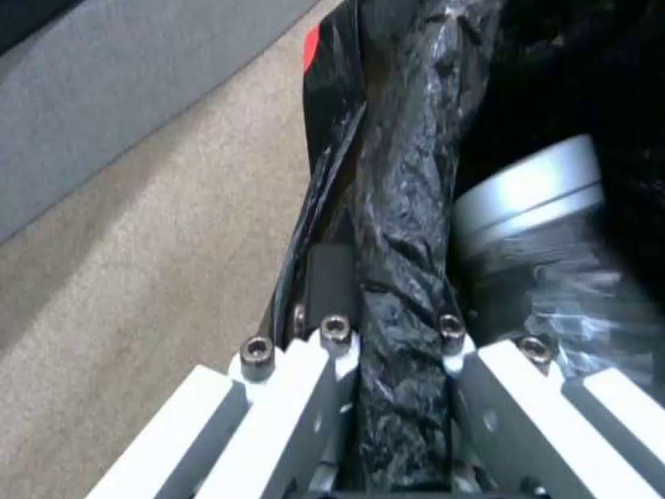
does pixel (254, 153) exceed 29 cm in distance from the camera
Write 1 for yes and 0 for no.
1
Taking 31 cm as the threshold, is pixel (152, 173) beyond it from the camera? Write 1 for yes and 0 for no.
1
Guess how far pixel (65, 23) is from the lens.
Approximately 38.9 cm
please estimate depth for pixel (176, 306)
Approximately 47.9 cm
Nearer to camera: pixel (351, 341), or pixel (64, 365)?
Pixel (351, 341)
